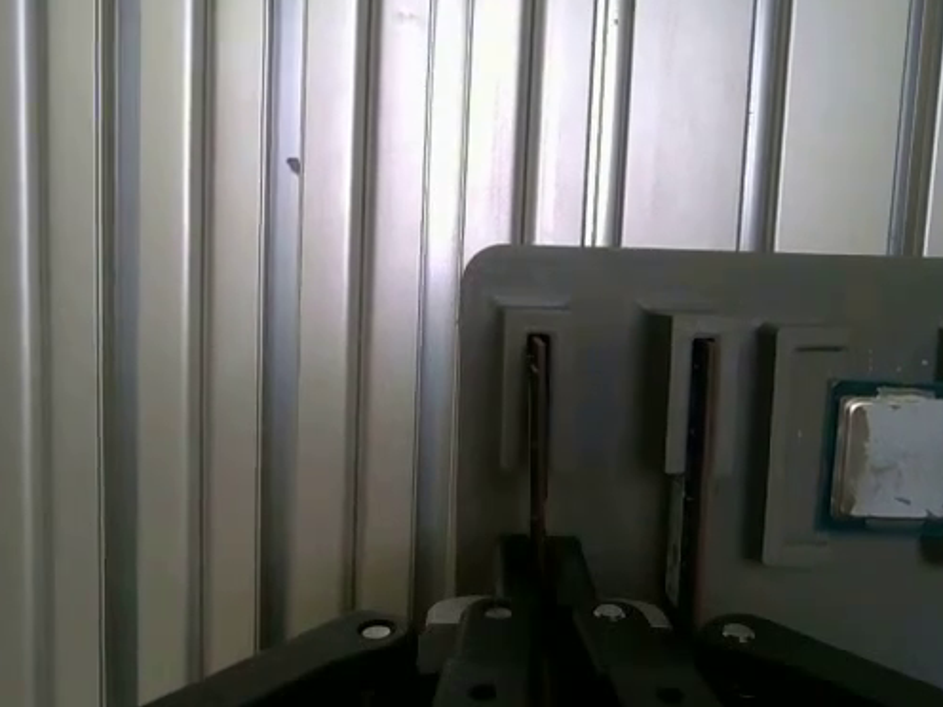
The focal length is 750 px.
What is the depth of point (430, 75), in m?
0.18
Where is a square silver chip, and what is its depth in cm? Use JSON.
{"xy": [902, 439], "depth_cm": 17.3}
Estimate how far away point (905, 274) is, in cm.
18.1
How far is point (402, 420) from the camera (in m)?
0.19
